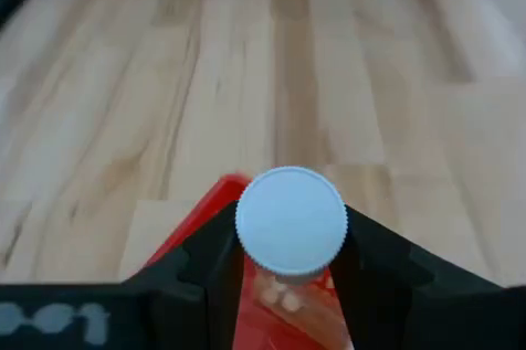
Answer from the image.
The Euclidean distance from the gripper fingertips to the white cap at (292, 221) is 2.6cm.
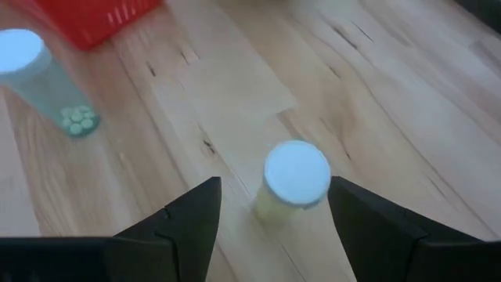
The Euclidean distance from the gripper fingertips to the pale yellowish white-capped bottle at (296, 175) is 1.7cm.
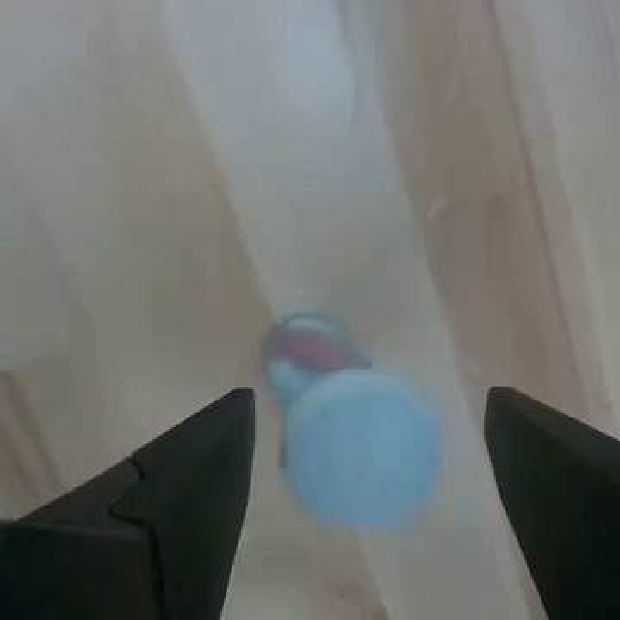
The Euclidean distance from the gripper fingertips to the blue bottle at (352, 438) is 0.7cm.
